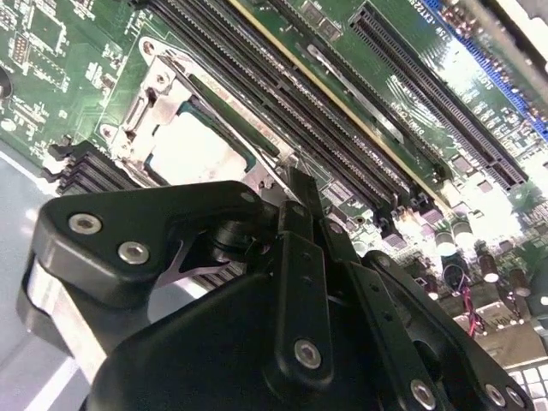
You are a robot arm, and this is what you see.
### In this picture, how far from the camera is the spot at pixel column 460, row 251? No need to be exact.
Looks like 17 centimeters.

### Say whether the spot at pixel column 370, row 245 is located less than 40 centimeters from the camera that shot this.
Yes.

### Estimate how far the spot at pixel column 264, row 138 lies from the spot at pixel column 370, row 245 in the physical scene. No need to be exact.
About 8 centimeters.

